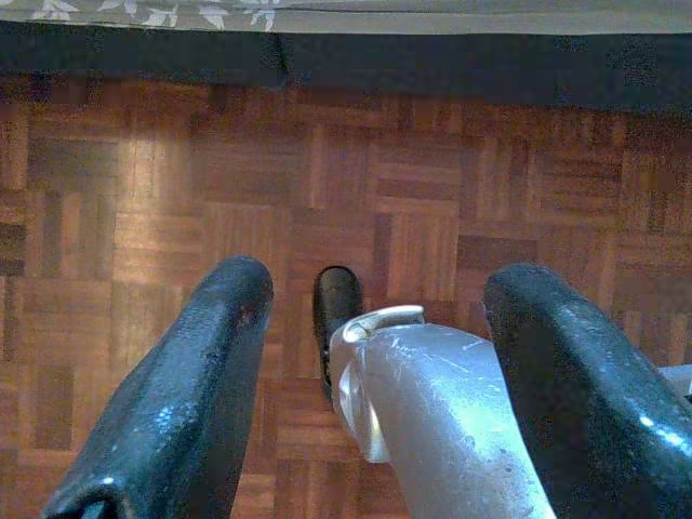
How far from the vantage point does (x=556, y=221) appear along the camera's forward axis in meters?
0.68

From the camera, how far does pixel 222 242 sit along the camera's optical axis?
648 millimetres

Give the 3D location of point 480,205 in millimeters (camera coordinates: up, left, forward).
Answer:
(91, -204, 663)

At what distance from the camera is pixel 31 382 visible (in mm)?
650

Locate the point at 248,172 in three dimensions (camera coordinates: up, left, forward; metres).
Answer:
(0.138, 0.146, 0.643)

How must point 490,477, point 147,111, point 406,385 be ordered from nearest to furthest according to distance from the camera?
point 490,477 → point 406,385 → point 147,111

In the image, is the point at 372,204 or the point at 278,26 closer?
the point at 278,26

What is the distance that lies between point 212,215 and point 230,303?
0.60 meters

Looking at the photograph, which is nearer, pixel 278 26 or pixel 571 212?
pixel 278 26

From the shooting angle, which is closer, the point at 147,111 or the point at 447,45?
the point at 447,45

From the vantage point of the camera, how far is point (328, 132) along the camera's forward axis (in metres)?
0.64

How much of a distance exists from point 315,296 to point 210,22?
0.37m

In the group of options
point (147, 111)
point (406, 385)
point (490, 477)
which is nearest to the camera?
point (490, 477)

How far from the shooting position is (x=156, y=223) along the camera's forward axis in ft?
2.11

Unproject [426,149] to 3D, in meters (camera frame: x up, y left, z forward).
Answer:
(0.174, -0.120, 0.652)

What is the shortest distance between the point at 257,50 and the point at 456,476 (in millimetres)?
476

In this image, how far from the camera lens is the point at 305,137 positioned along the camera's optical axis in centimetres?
64.2

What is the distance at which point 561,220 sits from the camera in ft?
2.23

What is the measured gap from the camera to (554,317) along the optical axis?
7.3 cm

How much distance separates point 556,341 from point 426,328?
0.20 metres

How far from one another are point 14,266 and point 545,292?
774 millimetres

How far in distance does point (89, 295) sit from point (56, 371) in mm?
124

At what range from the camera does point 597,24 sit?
0.41 meters
